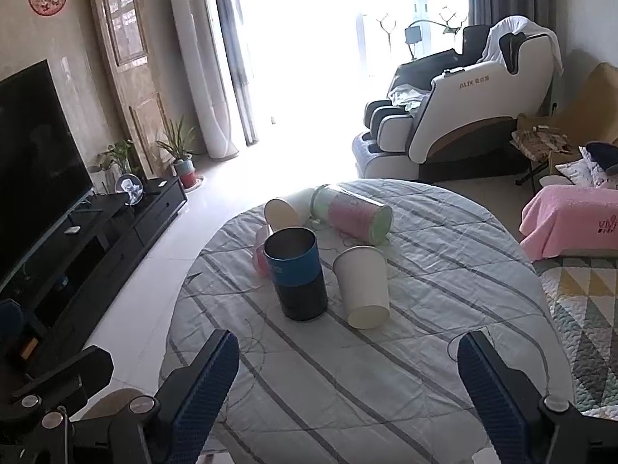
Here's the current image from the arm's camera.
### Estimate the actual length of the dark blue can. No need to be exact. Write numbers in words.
Twelve centimetres.

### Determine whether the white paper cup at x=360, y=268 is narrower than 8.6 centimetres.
Yes.

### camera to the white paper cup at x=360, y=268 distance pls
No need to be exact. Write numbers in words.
Forty-three centimetres.

